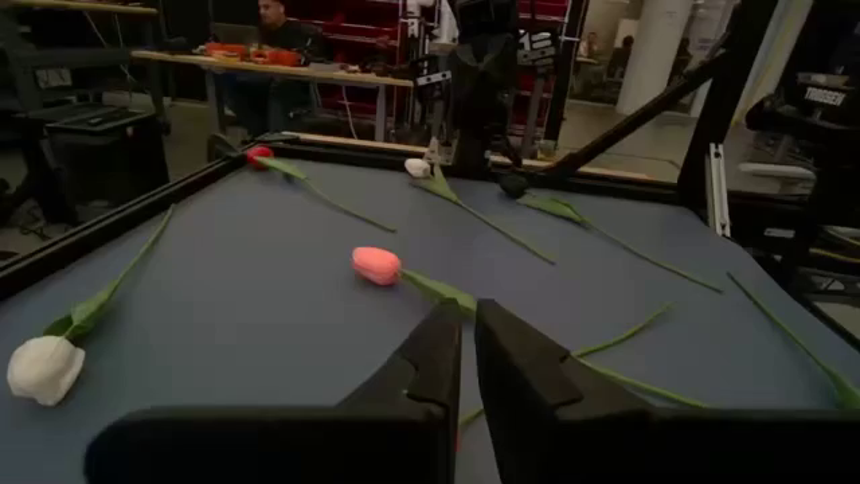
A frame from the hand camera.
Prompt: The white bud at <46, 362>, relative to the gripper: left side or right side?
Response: My answer: left.

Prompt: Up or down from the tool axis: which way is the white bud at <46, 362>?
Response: Shift down.

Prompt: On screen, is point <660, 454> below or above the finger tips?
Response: Point <660, 454> appears below the finger tips in the picture.

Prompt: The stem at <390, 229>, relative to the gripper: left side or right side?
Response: My answer: left.

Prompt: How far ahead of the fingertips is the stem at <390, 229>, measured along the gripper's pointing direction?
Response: 40.7 centimeters along the approach axis.

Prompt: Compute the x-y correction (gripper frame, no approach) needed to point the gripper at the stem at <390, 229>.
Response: The gripper should go 6.3 centimeters left and 10.6 centimeters down.

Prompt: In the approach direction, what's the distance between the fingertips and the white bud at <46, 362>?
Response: The white bud at <46, 362> is 11.8 centimeters ahead.

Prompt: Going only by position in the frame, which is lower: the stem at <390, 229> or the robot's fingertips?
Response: The robot's fingertips are lower in the frame.

